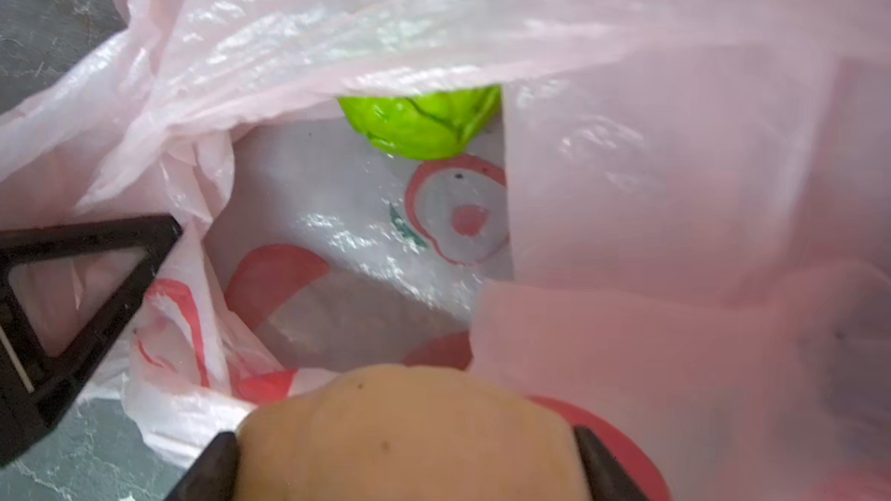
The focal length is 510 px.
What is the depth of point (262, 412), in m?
0.089
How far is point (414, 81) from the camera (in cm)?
10.7
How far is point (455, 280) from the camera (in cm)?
21.9
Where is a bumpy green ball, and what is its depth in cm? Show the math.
Position in the image: (425, 127)
Endpoints: (359, 131), (489, 120)
Span in pixels = sqrt((489 - 359)^2 + (131 - 120)^2) = 130 px
Real span ≈ 4.9 cm
Distance from the camera = focal length * real span / span in pixels = 510 * 4.9 / 130 = 19.2 cm
